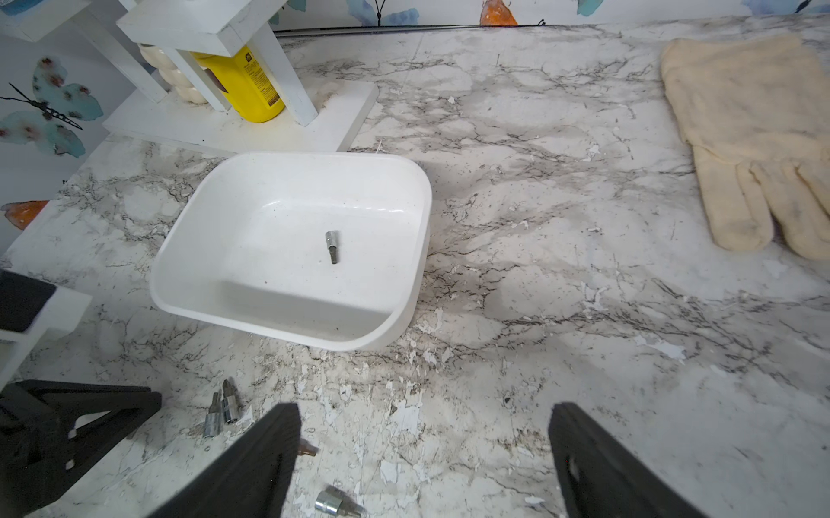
(1) A card covers exactly one half of the image, left or right. Which half must it be if the cream glove is hidden?
Solution: right
(2) If you nudge a selection box from the yellow bottle at [237, 74] to the cream glove on this image using arrow keys, do you press right or left?
Solution: right
(3) Rotate the picture 90 degrees clockwise: which edge, bottom or top, is the yellow bottle at [237, 74] now closer to?
Solution: top
